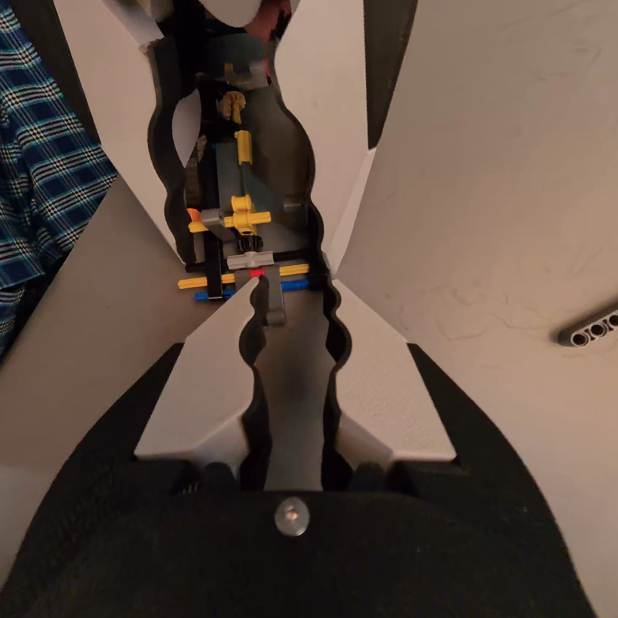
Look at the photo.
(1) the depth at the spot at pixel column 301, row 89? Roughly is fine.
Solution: 9 cm.
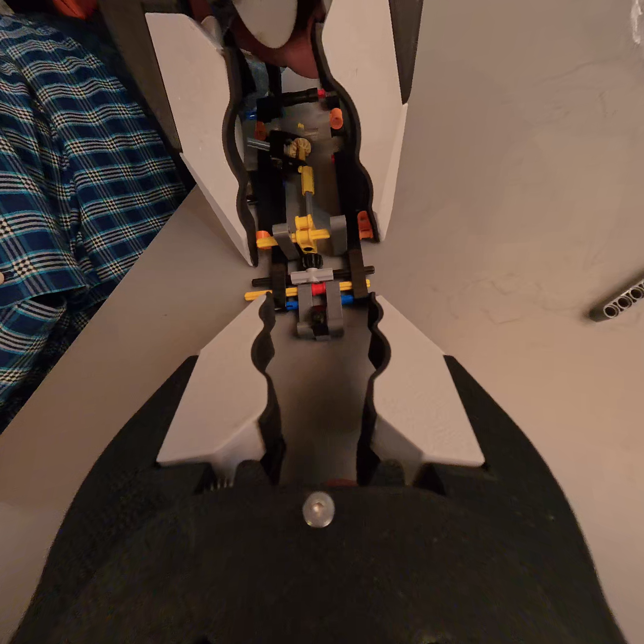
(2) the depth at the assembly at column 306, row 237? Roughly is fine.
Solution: 14 cm.
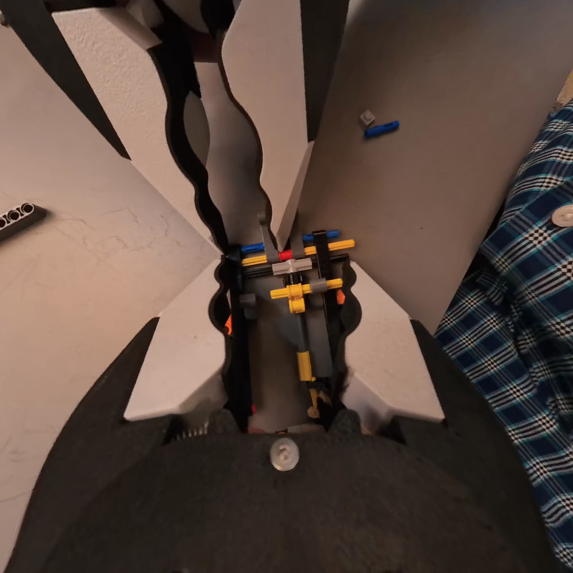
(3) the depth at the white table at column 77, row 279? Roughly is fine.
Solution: 14 cm.
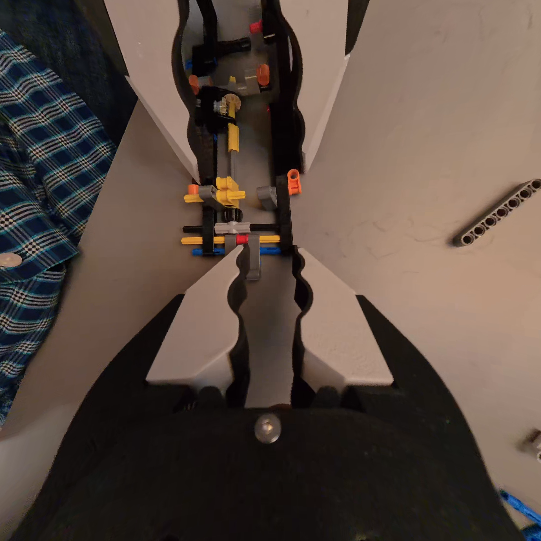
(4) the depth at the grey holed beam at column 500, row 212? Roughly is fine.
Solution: 14 cm.
